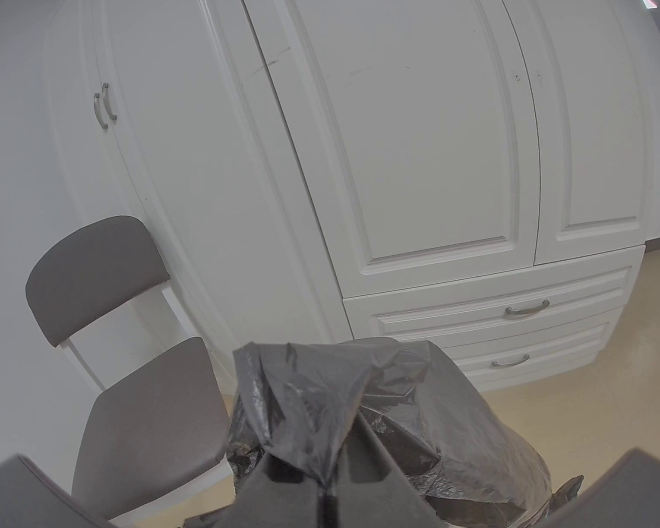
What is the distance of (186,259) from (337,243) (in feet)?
1.198

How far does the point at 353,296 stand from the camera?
1.478ft

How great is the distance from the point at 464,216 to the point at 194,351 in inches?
24.56

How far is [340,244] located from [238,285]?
10.07 inches

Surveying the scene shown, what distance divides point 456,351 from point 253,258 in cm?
51.4

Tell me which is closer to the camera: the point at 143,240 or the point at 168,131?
the point at 168,131

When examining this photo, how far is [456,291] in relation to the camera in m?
0.405

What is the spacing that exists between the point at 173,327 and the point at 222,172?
56.1 cm

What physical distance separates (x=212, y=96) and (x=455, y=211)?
455mm

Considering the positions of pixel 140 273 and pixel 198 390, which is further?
pixel 140 273

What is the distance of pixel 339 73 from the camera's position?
0.899ft

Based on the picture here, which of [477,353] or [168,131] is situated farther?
[477,353]

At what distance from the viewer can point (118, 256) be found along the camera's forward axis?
387mm

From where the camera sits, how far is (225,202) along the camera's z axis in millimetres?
396

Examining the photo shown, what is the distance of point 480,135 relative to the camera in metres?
0.280

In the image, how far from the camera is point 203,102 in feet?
1.022

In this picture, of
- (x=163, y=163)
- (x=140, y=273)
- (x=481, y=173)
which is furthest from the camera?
(x=140, y=273)

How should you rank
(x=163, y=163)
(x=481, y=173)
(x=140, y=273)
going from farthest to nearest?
1. (x=140, y=273)
2. (x=163, y=163)
3. (x=481, y=173)

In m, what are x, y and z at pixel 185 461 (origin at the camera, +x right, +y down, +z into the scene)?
(-0.194, 0.264, 0.198)

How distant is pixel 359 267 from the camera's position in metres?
0.418

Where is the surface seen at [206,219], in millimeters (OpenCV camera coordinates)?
(-251, -95, 419)

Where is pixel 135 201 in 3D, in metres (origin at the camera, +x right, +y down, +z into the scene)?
(-0.471, -0.160, 0.424)

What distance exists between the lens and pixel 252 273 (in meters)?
0.463
